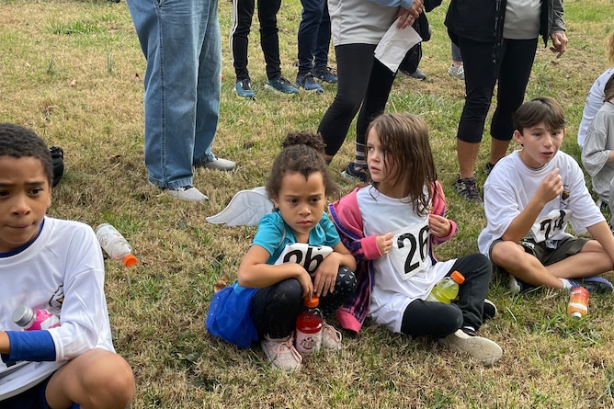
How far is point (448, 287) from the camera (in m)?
3.074
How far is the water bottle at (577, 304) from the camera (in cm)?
322.3
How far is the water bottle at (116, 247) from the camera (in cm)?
352.1
